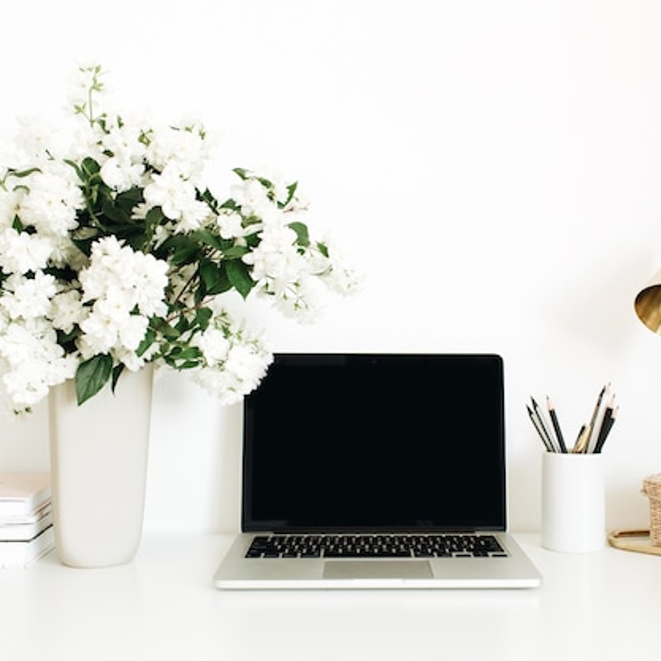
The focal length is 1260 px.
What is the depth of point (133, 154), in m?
1.284
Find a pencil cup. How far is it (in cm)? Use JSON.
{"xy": [573, 503], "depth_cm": 141.9}
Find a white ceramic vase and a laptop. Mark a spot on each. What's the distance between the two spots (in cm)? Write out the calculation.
White ceramic vase: at (100, 469), depth: about 135.8 cm
Laptop: at (376, 474), depth: about 146.4 cm
Gap in the image plane: about 29.7 cm
Depth gap = 146.4 - 135.8 = 10.6 cm
Straight-line distance = sqrt(gap in the image plane^2 + depth gap^2) = sqrt(29.7^2 + 10.6^2) = 31.5 cm
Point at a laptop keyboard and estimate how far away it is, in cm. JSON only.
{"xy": [376, 547], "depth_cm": 139.3}
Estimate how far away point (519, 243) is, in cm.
156.2
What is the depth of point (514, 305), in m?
1.558
